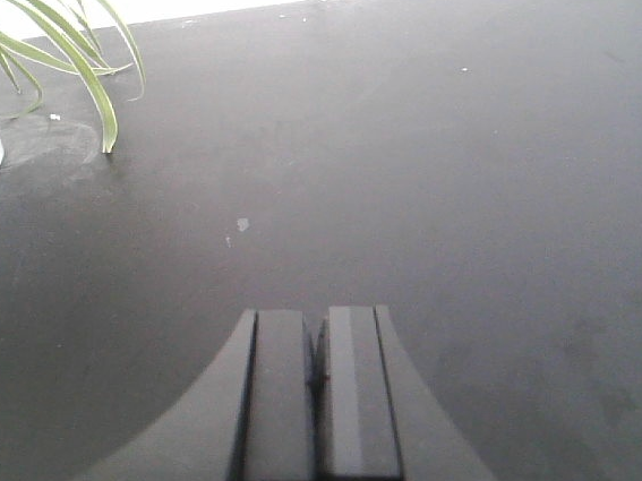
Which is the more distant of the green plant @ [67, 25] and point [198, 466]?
the green plant @ [67, 25]
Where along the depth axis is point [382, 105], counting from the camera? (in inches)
around 18.8 in
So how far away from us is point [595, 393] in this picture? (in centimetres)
around 24.4 cm
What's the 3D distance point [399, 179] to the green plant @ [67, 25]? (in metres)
around 0.336 m
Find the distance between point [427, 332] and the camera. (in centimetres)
around 28.0 cm
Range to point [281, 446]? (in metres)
around 0.084 m
